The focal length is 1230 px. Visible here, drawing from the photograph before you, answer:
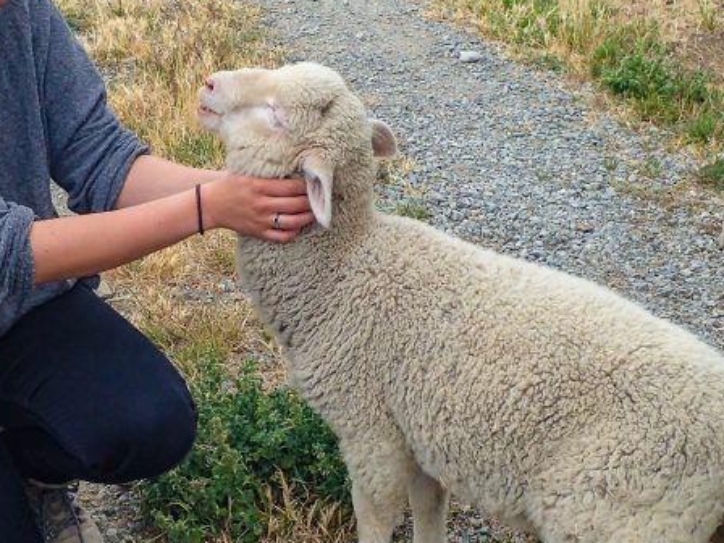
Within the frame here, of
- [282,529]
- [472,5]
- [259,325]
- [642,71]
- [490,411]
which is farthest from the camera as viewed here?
[472,5]

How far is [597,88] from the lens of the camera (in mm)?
7985

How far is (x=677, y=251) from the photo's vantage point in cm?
615

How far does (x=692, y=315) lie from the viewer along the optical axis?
5.63 m

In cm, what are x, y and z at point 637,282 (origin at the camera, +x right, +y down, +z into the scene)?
(129, 5, 589)

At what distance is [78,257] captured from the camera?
3.41m

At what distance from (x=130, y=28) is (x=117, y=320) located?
15.8ft

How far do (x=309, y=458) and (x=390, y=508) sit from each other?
66 centimetres

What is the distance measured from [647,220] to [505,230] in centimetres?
74

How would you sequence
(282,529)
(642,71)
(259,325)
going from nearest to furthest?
(282,529) → (259,325) → (642,71)

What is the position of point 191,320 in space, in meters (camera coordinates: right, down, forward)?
(-0.75, 0.22, 5.38)

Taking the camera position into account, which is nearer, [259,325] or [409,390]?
[409,390]

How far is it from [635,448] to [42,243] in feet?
5.54

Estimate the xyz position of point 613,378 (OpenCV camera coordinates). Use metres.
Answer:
(0.66, 0.28, 3.30)

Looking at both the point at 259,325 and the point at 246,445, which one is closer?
the point at 246,445

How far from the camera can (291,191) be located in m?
3.61

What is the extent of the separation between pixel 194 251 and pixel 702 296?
2.41m

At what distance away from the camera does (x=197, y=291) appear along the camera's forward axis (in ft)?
18.9

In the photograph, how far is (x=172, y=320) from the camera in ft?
17.6

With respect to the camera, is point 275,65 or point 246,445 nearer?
point 246,445

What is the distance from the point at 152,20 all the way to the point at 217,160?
2453mm

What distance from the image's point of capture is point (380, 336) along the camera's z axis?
12.0ft

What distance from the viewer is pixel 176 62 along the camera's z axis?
311 inches
